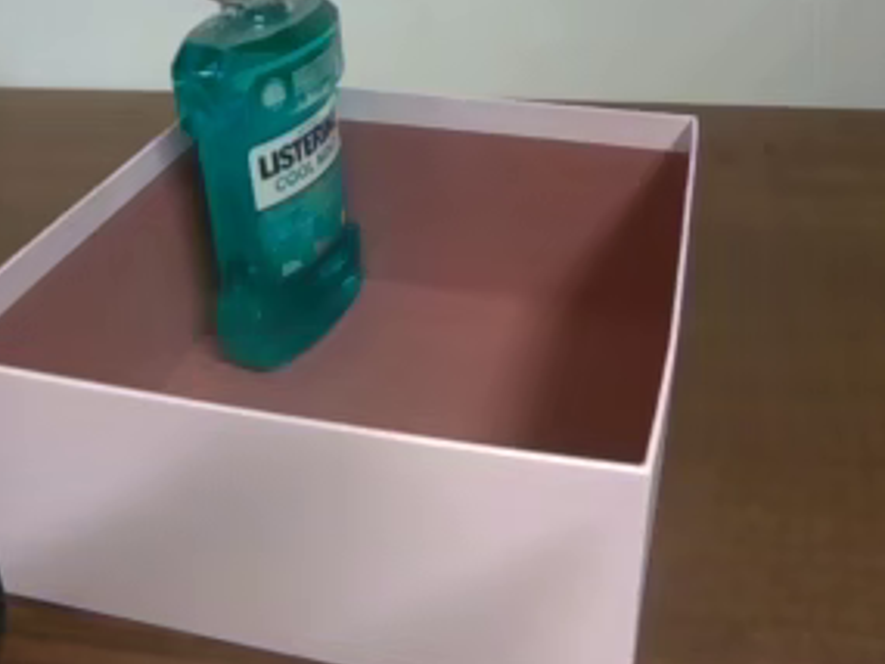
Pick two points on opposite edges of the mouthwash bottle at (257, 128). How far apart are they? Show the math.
True size ≈ 5.3 cm
Opposite edges: (195, 136), (337, 118)
Size in the image = √((337 − 195)² + (136 − 118)²) = 143 px
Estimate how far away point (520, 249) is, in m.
0.426
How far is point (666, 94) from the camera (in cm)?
63.0
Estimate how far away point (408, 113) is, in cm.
40.2
